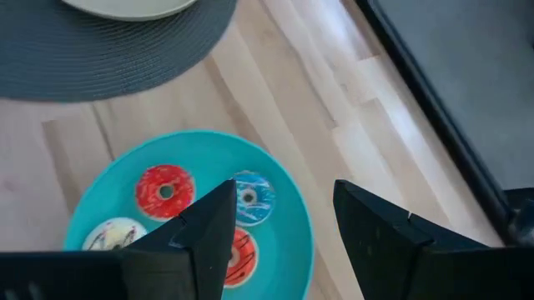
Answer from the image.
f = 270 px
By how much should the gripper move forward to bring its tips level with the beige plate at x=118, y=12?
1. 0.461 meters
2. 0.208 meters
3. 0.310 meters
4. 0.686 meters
2
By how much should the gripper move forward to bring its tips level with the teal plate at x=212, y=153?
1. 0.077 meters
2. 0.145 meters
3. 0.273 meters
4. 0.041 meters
2
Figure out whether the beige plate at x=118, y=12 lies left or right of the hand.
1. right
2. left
2
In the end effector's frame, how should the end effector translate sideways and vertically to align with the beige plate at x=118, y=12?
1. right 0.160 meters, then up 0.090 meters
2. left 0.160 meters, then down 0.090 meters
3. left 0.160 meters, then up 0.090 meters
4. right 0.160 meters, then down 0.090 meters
3
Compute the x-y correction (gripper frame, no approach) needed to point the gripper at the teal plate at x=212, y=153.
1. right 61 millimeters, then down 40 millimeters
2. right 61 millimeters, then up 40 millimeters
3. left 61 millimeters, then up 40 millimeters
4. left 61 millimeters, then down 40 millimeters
4
